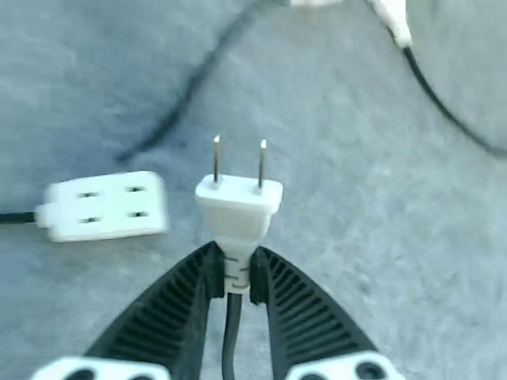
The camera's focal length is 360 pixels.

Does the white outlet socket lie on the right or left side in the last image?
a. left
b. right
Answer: a
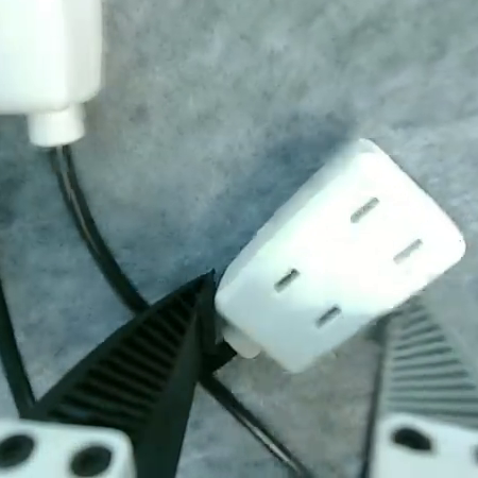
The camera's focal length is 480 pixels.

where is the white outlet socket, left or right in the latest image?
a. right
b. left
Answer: a
